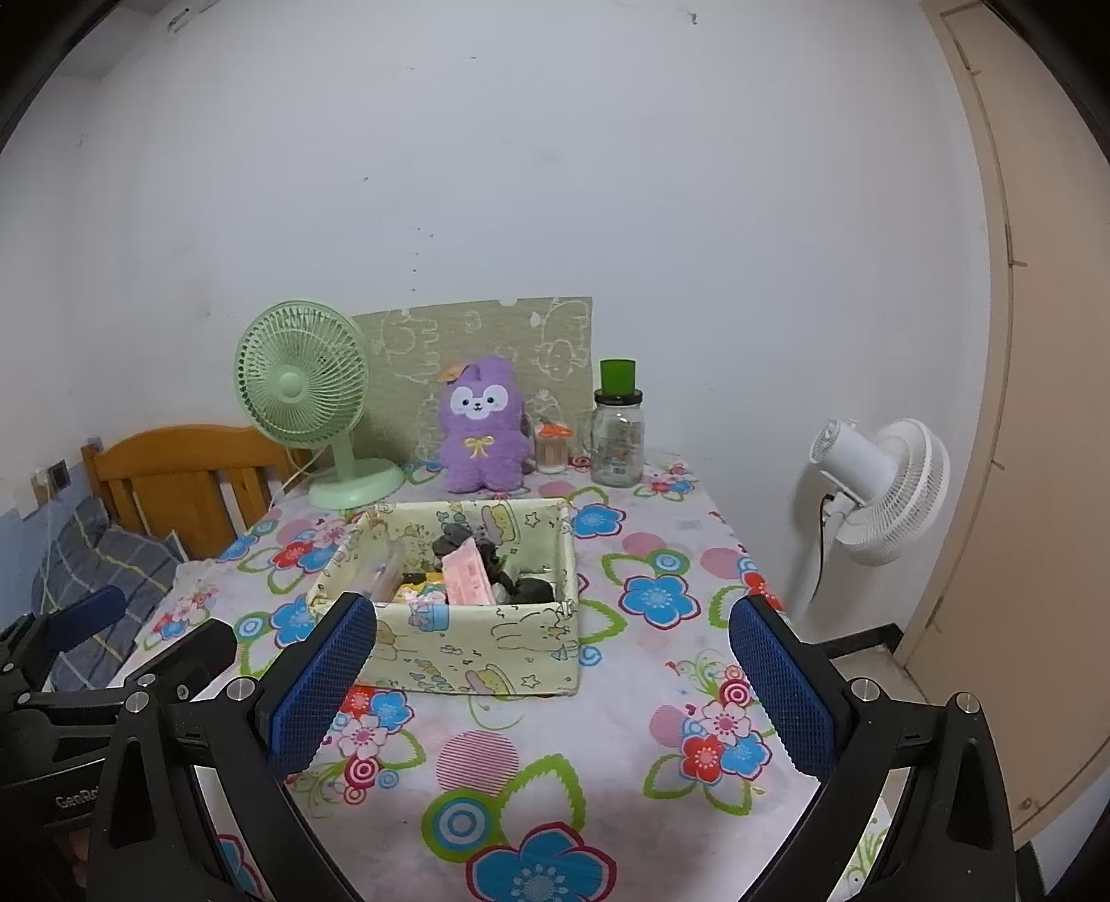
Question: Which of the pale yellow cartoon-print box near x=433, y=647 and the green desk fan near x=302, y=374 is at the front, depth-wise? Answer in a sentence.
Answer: Of the pale yellow cartoon-print box near x=433, y=647 and the green desk fan near x=302, y=374, the one in front from the camera's view is the pale yellow cartoon-print box.

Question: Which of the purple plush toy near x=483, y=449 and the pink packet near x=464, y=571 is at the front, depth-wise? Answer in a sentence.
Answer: Of the purple plush toy near x=483, y=449 and the pink packet near x=464, y=571, the one in front from the camera's view is the pink packet.

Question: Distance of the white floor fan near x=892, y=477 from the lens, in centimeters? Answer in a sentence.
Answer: The camera is separated from the white floor fan near x=892, y=477 by 57.2 centimeters.

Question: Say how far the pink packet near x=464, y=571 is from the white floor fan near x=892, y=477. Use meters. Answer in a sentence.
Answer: Taking depth into account, the pink packet near x=464, y=571 and the white floor fan near x=892, y=477 are 0.709 meters apart.

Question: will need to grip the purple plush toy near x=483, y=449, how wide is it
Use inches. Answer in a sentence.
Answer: From the image, the width of the purple plush toy near x=483, y=449 is estimated at 4.9 inches.

